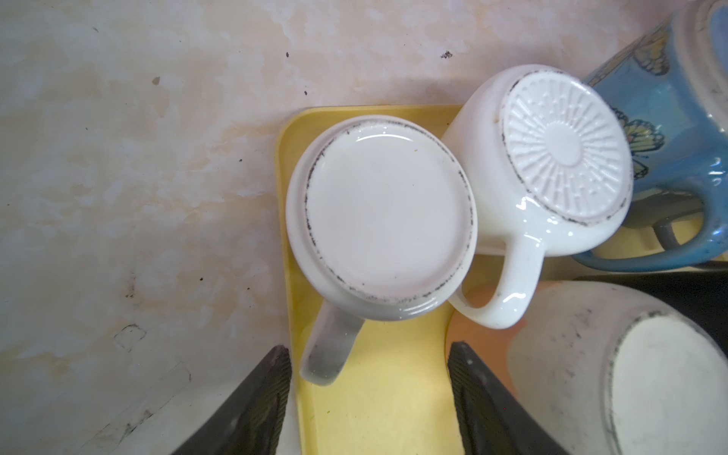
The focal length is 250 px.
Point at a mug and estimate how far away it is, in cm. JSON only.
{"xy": [382, 222], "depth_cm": 10.0}
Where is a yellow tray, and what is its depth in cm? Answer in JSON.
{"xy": [385, 410], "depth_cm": 15.8}
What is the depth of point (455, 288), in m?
0.104
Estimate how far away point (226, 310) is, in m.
0.155
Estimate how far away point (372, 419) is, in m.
0.155
